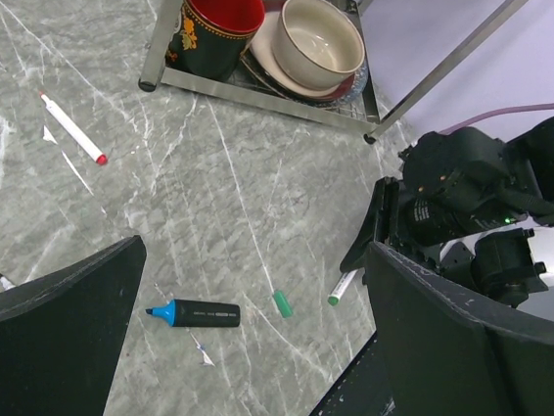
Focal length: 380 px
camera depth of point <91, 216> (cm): 40.1
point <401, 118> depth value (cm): 76.7
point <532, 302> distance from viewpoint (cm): 69.7
